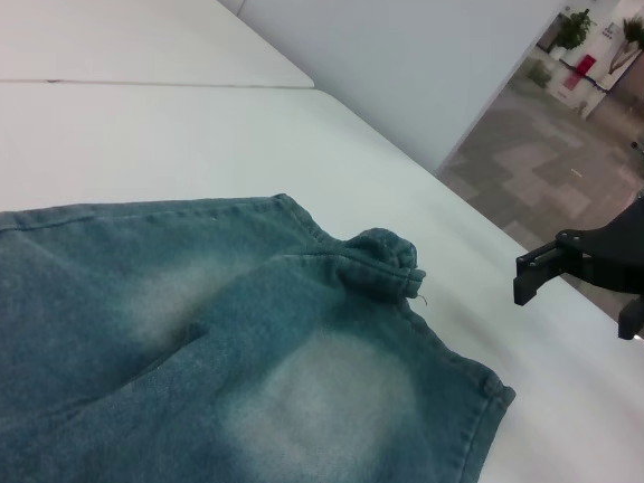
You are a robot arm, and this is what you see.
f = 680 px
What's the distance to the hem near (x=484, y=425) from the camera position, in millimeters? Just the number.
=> 468
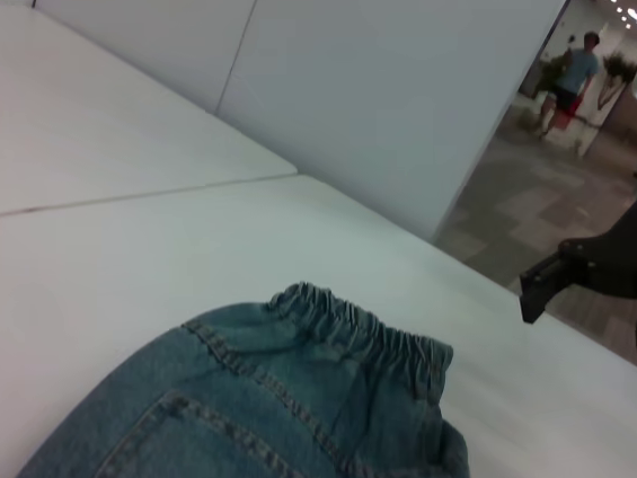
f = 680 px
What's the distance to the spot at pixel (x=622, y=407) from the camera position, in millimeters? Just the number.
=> 650
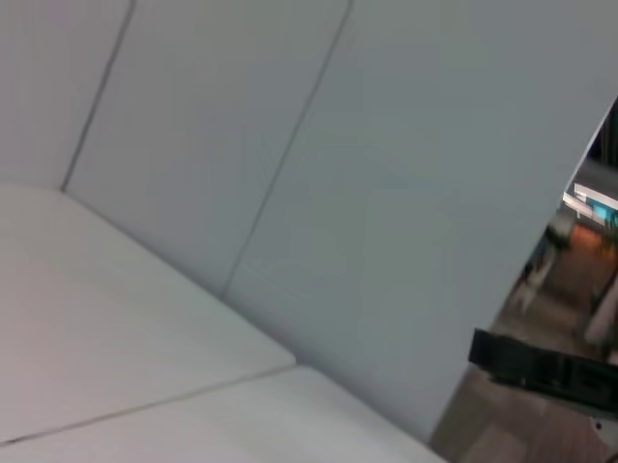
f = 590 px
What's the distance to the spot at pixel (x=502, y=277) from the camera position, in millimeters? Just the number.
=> 752
